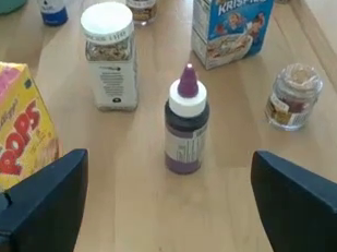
Operator: How wide do my fingers need to spread to hold the purple bottle at pixel <186, 122>? No need to be exact. Tell me briefly.
Robot: It measures about 0.03 meters.
Operator: camera to the purple bottle at pixel <186, 122> distance pls
No need to be exact. Tell me briefly.
Robot: Estimated at 0.27 meters.
